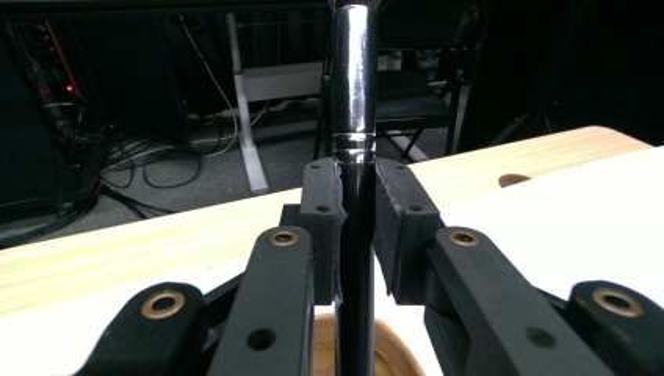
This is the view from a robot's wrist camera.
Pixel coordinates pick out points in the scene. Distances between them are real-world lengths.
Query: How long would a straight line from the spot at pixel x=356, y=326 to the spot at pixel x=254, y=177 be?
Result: The distance is about 138.0 centimetres.
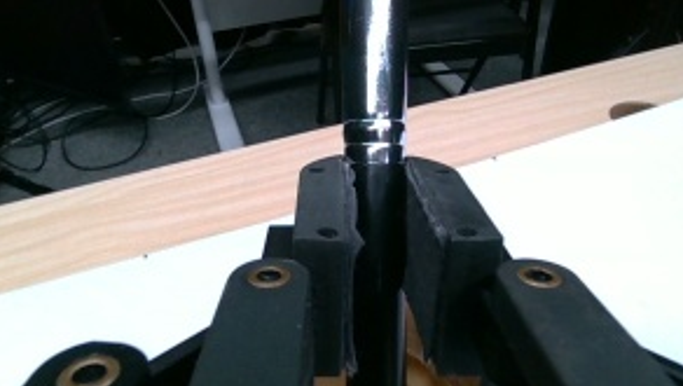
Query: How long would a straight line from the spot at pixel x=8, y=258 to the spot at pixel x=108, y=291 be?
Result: The distance is about 8.7 centimetres.
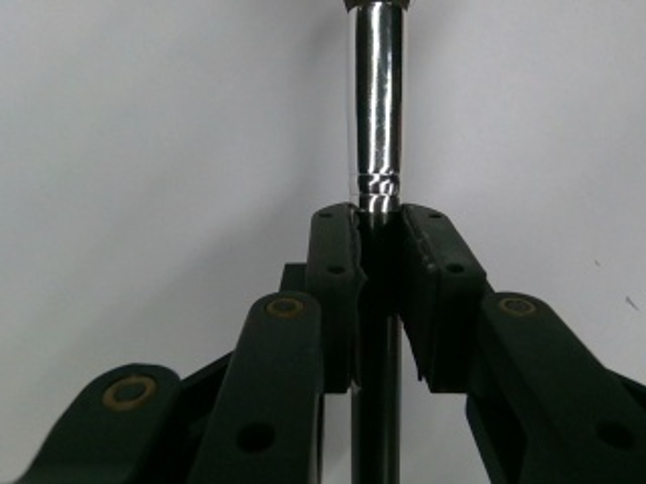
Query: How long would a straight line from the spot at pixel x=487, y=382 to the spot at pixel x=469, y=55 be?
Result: The distance is about 10.4 centimetres.
